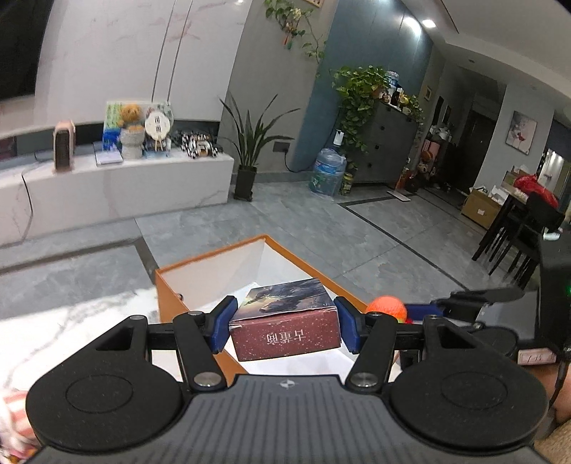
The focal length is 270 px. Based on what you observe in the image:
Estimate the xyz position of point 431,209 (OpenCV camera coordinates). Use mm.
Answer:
(1809, -369, 3021)

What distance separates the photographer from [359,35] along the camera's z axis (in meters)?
1.864

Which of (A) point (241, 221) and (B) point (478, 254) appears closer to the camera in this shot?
(A) point (241, 221)

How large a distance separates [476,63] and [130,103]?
4417 mm

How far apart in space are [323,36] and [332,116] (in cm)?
76.6

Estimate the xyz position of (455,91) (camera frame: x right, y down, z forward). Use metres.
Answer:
(3.157, -2.789, 3.736)

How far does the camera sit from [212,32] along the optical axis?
119.8 cm

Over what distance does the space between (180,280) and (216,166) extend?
1.284 metres

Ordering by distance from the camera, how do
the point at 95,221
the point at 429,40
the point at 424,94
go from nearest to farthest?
the point at 95,221 < the point at 429,40 < the point at 424,94

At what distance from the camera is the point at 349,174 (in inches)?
93.69

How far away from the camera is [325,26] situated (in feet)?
5.344

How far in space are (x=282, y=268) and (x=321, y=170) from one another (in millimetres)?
1843

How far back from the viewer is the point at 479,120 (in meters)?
4.006

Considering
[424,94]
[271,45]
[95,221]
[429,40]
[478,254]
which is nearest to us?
[95,221]

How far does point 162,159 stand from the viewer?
130.5 cm

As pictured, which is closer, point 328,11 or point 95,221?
point 95,221

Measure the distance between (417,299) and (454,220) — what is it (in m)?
2.305

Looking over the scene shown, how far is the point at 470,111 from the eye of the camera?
413.1cm

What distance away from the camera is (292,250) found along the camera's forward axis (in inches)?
56.40

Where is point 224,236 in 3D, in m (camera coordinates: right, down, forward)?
(-0.332, -0.011, 1.381)

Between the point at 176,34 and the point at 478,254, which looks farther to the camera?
the point at 478,254

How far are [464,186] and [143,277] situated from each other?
5669 millimetres

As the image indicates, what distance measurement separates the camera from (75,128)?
103.3 centimetres
